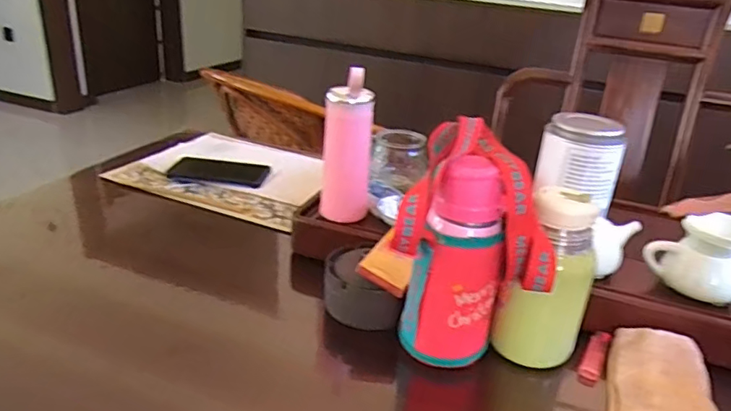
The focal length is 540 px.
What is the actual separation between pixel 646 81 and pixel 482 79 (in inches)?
42.01

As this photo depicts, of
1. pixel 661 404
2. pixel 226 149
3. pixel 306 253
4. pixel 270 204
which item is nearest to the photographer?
pixel 661 404

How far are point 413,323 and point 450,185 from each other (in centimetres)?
15.0

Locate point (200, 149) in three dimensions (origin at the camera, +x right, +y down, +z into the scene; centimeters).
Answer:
(-34.2, -11.6, 112.6)

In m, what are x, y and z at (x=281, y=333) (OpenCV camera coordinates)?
(-0.227, 0.347, 1.466)

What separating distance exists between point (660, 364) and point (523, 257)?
0.655ft

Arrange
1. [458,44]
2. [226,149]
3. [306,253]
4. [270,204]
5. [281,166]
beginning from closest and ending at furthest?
1. [306,253]
2. [270,204]
3. [281,166]
4. [226,149]
5. [458,44]

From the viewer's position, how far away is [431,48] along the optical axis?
2.178m

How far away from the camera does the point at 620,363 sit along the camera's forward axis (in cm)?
55.3

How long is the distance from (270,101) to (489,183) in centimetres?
93.9

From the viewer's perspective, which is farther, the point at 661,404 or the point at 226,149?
the point at 226,149

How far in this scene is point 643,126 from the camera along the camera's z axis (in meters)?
1.259

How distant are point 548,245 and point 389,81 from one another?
1873mm

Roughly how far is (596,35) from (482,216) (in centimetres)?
91.9

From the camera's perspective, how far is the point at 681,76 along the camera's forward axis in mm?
1206

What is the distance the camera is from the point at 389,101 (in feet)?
7.539

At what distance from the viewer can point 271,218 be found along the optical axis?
825 millimetres

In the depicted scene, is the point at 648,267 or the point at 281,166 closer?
the point at 648,267

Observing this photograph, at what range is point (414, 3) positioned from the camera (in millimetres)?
2144

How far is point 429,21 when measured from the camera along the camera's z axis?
2135 millimetres

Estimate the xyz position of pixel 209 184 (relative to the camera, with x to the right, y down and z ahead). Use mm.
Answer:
(-269, -36, 932)

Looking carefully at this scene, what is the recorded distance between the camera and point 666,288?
2.085 feet
